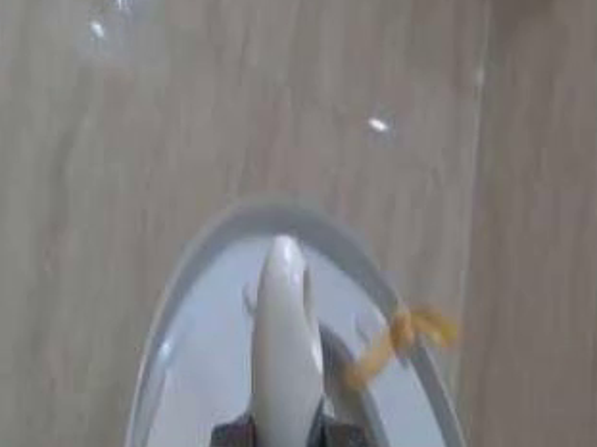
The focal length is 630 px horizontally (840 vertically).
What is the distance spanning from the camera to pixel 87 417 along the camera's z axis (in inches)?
30.13

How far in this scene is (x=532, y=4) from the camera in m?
1.168

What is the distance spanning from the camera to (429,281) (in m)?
1.078

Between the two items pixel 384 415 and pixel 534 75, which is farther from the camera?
pixel 534 75

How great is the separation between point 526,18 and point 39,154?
87.7 cm

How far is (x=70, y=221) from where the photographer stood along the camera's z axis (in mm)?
795

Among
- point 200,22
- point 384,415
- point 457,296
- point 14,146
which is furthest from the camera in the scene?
point 457,296

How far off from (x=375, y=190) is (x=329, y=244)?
1.207ft

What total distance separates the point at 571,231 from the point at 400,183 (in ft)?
0.904

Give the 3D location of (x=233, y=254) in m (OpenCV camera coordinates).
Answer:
(-0.070, 0.024, 0.634)

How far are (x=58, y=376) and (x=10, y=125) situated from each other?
249mm

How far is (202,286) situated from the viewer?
597 mm

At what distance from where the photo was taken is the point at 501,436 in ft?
3.343

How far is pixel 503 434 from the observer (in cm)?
101.7

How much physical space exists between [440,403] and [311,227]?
20.3 centimetres

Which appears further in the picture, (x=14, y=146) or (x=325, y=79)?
(x=325, y=79)

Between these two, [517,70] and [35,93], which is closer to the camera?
[35,93]

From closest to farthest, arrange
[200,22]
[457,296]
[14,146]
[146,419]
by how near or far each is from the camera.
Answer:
[146,419]
[14,146]
[200,22]
[457,296]

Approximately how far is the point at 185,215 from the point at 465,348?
543 millimetres

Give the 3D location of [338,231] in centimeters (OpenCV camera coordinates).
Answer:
(4.3, 0.8, 72.2)

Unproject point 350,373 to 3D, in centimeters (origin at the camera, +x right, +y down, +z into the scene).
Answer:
(5.1, 11.8, 64.7)

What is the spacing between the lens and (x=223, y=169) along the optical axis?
0.922 m

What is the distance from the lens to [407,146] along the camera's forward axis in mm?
1111
